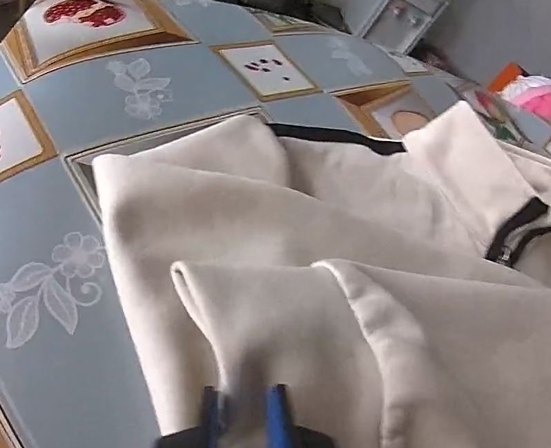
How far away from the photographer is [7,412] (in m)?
0.12

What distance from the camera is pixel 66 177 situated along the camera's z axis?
18.2cm

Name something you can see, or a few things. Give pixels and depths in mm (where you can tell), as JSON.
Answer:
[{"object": "cream jacket", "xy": [376, 263]}, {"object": "patterned table", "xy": [31, 221], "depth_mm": 163}]

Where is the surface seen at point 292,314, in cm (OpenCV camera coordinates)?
(0.6, 3.2, 15.1)

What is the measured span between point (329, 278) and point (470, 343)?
99mm

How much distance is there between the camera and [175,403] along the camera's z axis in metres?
0.13

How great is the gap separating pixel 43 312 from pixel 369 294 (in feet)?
0.43

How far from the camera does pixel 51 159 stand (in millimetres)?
185

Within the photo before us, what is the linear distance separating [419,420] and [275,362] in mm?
67

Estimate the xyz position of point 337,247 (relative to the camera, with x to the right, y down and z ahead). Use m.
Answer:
(0.030, 0.011, 0.205)

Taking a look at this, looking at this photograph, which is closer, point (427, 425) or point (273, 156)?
point (427, 425)

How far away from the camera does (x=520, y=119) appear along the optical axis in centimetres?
52.1

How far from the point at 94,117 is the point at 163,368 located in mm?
144

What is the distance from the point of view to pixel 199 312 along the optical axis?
0.14 m

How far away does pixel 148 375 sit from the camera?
138 mm

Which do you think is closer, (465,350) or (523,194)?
(465,350)

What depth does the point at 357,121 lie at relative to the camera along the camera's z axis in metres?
0.32

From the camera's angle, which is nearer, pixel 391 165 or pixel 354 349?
pixel 354 349
